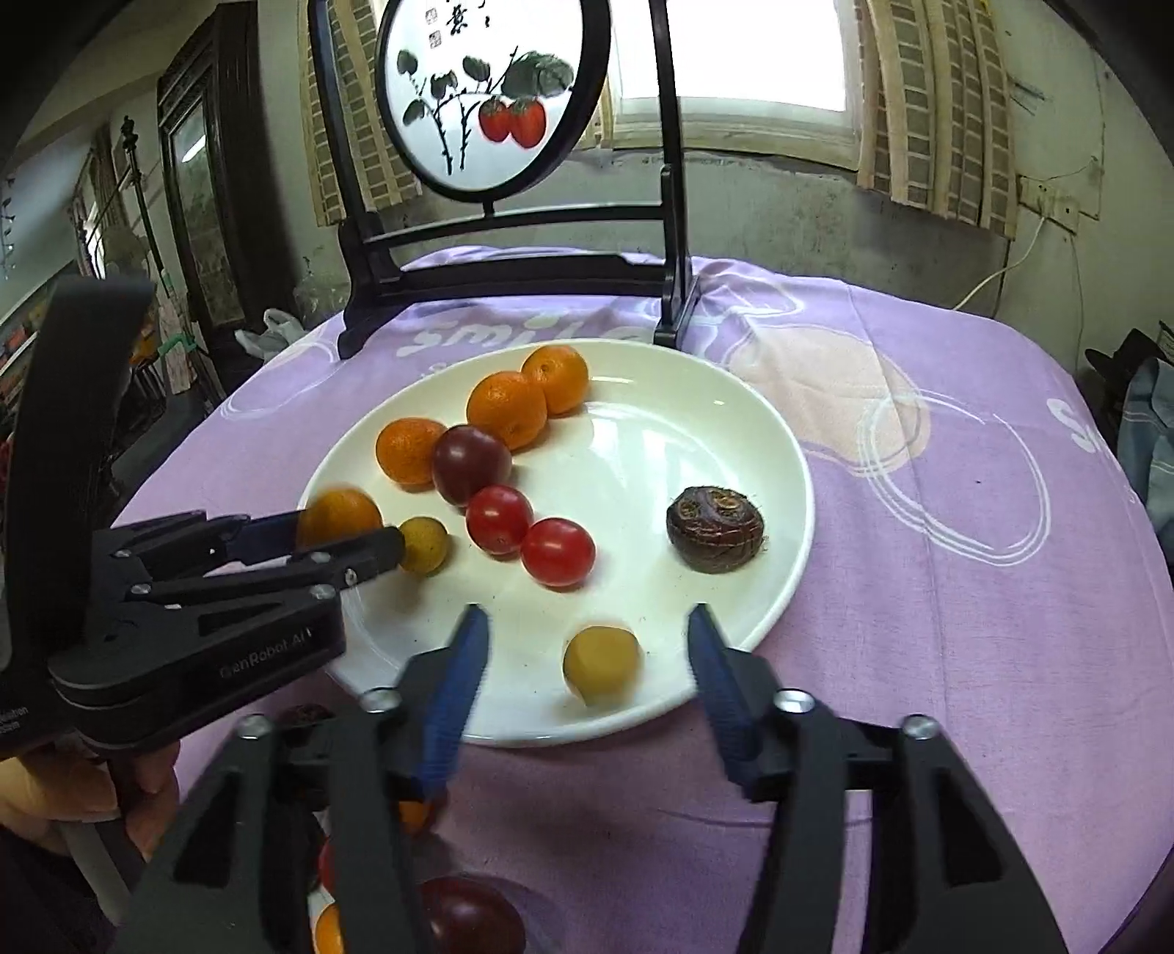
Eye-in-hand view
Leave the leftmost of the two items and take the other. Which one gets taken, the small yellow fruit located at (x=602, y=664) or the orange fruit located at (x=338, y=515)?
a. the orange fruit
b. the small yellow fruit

b.

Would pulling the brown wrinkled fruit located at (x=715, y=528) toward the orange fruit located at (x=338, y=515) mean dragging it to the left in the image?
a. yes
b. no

a.

